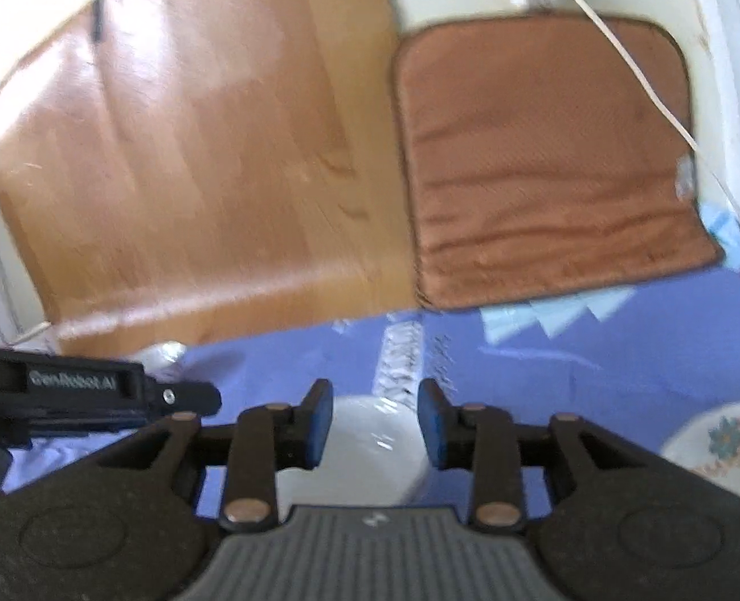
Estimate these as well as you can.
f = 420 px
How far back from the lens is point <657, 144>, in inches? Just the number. 16.0
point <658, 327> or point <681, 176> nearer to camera point <658, 327>
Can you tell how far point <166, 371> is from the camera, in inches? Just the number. 16.0
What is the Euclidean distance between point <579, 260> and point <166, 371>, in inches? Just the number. 18.6
